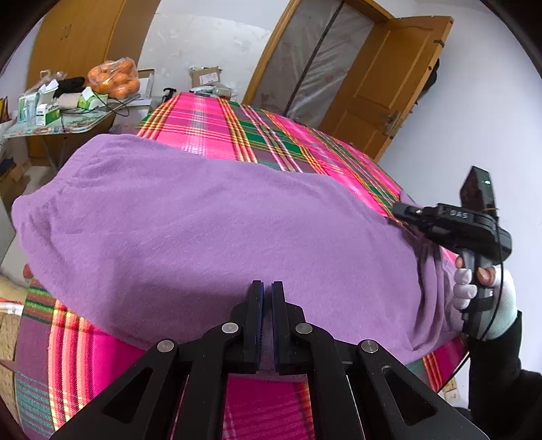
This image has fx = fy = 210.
viewer distance to the purple fleece garment at (210, 220):
149 mm
the spot at (162, 147) depth (from camera):
183 mm
the wooden door at (389, 84) camera distance:
972 mm
the spot at (114, 171) compared to the spot at (297, 178), nearer:
the spot at (114, 171)
depth to the spot at (227, 192):
178 mm
range to the spot at (264, 290):
128 mm
